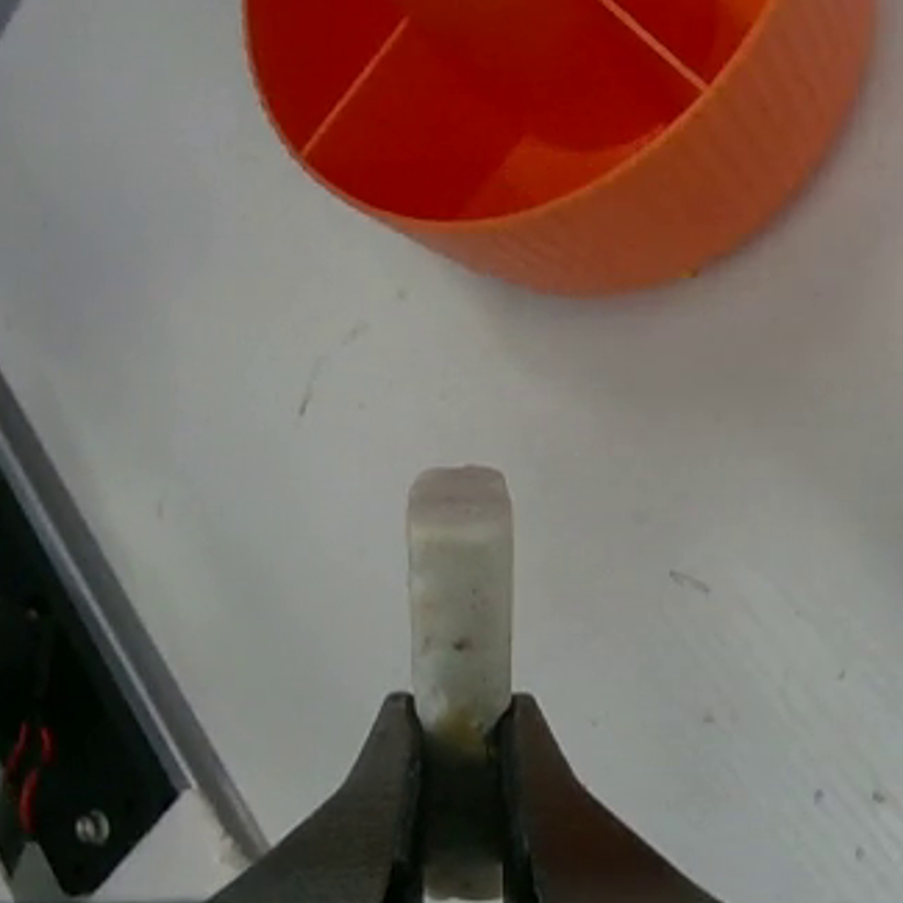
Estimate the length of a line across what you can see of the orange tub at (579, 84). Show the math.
Real span ≈ 15.1 cm
Edge pixels: (259, 86), (857, 86)
Apparent span = 857 − 259 = 598 px
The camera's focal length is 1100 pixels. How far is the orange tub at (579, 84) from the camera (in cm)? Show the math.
Distance = focal length × real span ÷ apparent span = 1100 × 15.1 ÷ 598 = 27.8 cm
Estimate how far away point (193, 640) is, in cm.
41.9
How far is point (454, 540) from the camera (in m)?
0.115
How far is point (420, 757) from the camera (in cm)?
11.9
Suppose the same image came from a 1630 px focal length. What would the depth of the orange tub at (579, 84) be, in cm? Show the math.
Distance = focal length × real span ÷ apparent span = 1630 × 15.1 ÷ 598 = 41.2 cm
